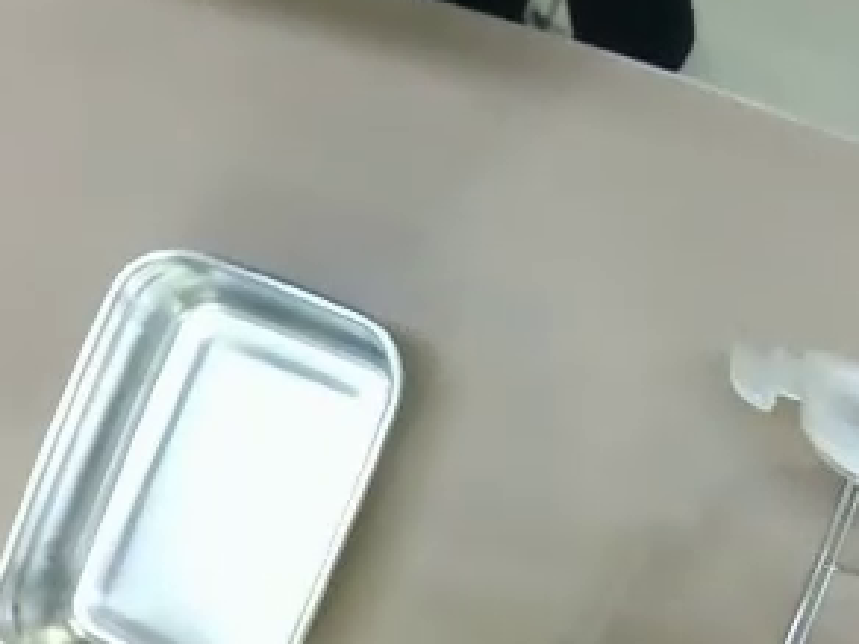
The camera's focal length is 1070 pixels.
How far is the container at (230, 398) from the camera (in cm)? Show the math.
Real size ≈ 12.8 cm
Edge pixels: (46, 444), (335, 562)
Size in pixels = √((335 − 46)² + (562 − 444)²) = 312 px
Depth = focal length × real size ÷ size in pixels = 1070 × 12.8 ÷ 312 = 43.9 cm
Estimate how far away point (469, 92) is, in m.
0.452
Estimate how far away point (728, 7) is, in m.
1.329
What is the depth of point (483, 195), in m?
0.447
